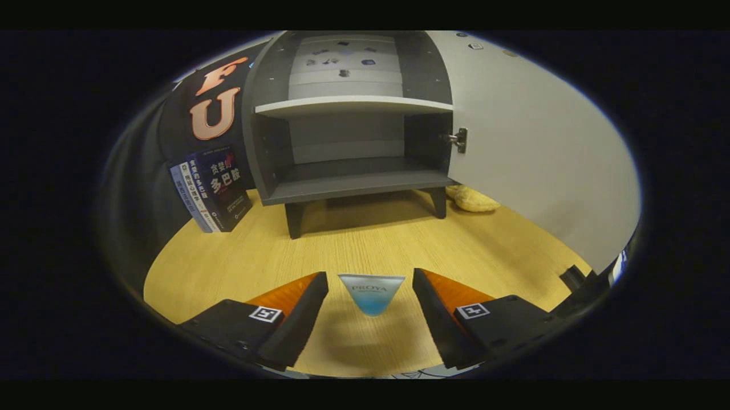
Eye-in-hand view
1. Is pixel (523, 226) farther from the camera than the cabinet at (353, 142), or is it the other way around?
Probably the cabinet at (353, 142).
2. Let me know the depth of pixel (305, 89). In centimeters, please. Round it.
It's roughly 43 centimeters from the lens.
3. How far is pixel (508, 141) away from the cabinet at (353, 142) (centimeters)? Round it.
45 centimeters
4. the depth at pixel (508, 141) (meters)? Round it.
Depth: 0.20 meters.
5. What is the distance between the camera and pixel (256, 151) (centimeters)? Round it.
Around 25 centimeters.
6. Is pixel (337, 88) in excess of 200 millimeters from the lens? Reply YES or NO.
YES
